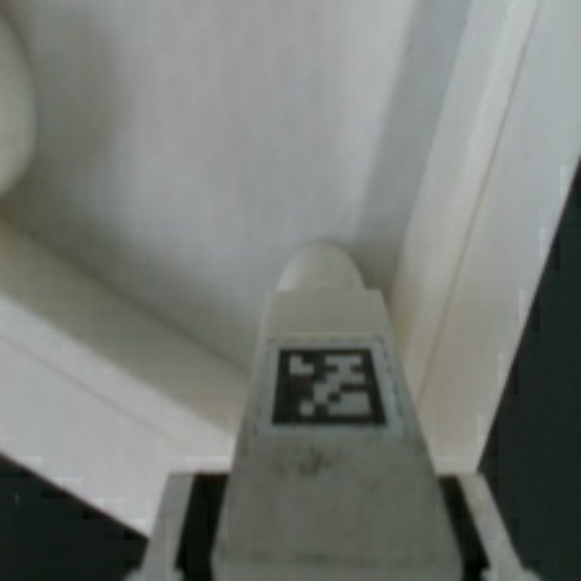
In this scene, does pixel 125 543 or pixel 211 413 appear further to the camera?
pixel 125 543

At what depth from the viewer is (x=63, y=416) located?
0.389 ft

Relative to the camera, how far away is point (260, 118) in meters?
0.128

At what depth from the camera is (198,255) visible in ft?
0.441

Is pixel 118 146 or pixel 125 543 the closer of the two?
pixel 118 146

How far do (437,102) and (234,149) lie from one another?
0.206ft

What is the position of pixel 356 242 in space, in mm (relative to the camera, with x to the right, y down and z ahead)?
(20, -8, 133)

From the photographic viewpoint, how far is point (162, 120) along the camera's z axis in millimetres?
128

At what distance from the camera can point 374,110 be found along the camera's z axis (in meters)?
0.126

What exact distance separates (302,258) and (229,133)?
32mm

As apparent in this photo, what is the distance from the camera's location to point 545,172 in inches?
4.08

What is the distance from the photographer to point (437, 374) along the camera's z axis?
0.372 feet

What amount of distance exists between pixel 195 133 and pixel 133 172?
0.021 meters

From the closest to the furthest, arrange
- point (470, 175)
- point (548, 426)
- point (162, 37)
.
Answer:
point (470, 175)
point (162, 37)
point (548, 426)

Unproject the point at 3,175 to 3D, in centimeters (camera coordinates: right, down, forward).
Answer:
(-8.6, -1.8, 12.1)

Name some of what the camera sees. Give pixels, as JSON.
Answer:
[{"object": "leg", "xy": [330, 338]}]

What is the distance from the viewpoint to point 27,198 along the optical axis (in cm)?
13.3

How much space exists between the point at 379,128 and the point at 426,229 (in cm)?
2.4
